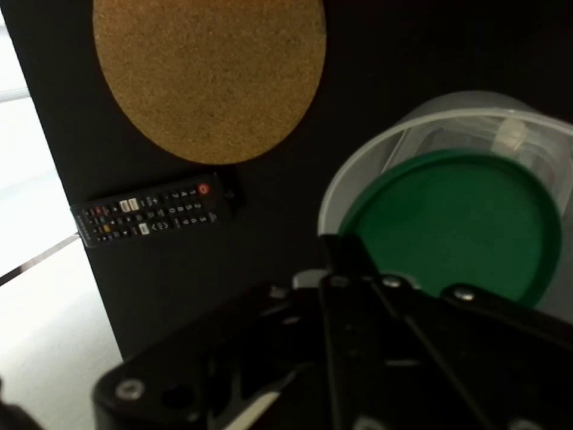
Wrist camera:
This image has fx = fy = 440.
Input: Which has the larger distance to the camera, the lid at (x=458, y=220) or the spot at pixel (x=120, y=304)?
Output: spot at pixel (x=120, y=304)
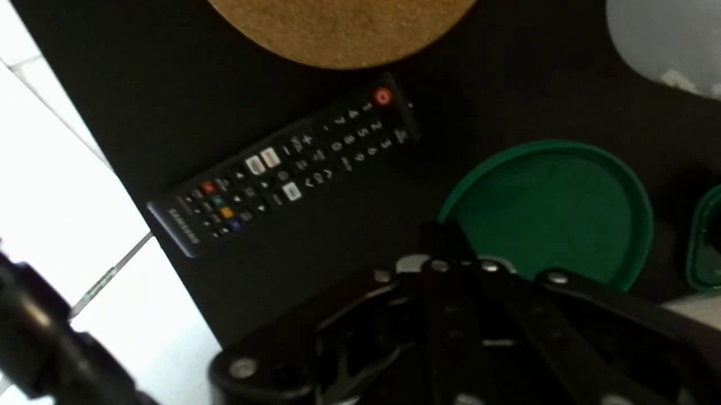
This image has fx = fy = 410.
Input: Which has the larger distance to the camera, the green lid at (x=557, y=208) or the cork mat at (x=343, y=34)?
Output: cork mat
